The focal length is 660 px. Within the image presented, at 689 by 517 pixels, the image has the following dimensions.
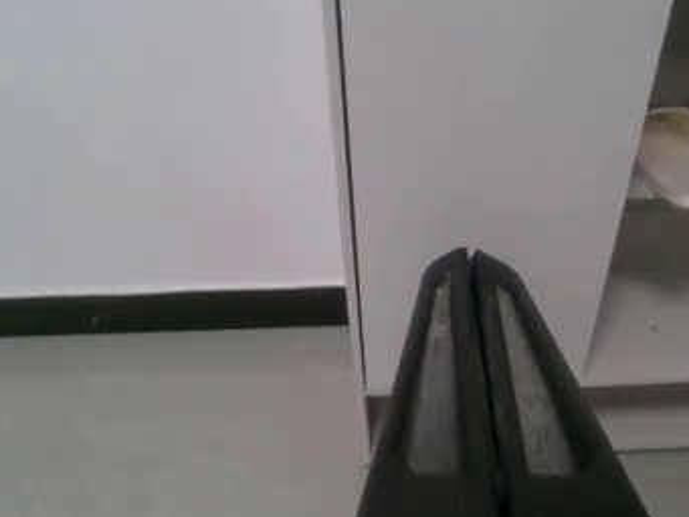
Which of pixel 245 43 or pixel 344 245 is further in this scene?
pixel 245 43

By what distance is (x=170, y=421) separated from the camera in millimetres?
863

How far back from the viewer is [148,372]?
3.042 feet

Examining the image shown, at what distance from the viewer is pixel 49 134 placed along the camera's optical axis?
0.817 m

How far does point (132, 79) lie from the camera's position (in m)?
0.774

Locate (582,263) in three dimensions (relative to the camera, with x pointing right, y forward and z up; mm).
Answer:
(219, 585, -4)

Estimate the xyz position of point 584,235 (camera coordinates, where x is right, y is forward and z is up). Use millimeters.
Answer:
(213, 566, 21)

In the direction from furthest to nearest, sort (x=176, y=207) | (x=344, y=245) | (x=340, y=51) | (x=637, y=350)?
(x=176, y=207) > (x=637, y=350) > (x=344, y=245) > (x=340, y=51)

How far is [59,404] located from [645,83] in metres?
0.796

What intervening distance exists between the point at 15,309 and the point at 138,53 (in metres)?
0.427

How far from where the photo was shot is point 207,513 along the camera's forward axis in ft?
2.470

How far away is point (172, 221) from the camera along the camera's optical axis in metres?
0.884

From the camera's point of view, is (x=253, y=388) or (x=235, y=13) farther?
(x=253, y=388)

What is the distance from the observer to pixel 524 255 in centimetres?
57.6

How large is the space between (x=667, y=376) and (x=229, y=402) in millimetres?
542

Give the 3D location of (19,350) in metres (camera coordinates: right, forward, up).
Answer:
(-0.452, 0.977, -0.131)

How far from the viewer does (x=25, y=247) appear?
0.913m

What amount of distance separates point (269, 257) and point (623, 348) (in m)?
0.471

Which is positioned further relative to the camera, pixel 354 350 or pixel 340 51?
pixel 354 350

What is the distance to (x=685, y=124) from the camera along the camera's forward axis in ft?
2.128

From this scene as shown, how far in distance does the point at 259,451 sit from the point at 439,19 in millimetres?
563

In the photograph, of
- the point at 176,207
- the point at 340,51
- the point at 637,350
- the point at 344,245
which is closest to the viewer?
the point at 340,51
